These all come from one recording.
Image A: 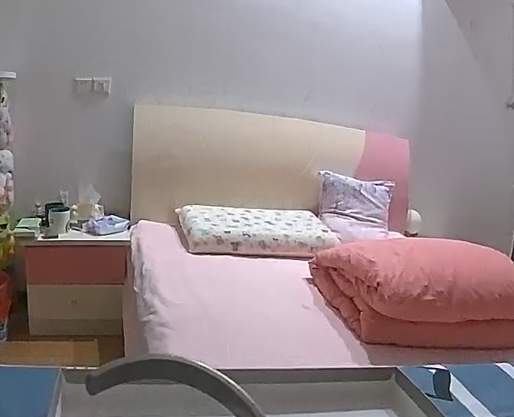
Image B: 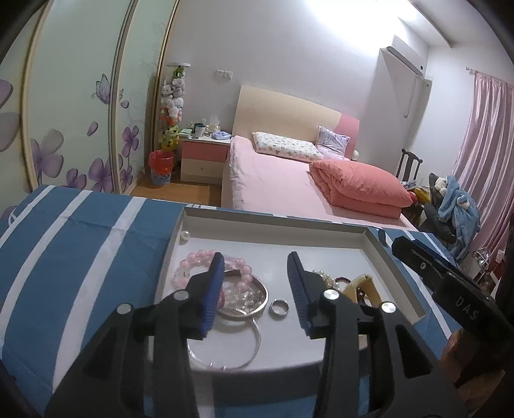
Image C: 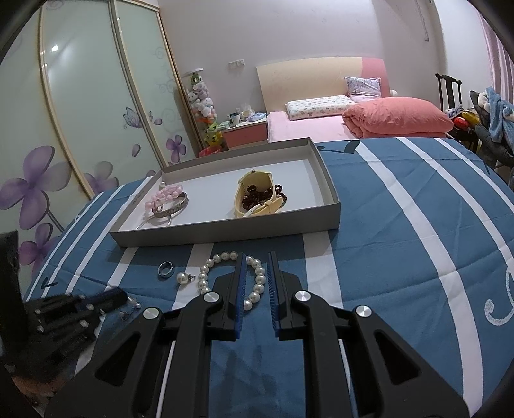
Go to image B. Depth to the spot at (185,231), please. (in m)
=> 0.26
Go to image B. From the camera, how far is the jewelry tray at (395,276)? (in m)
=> 0.25
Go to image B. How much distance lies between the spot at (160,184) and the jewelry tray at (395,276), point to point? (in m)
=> 1.92
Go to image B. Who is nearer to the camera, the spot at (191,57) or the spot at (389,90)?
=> spot at (191,57)
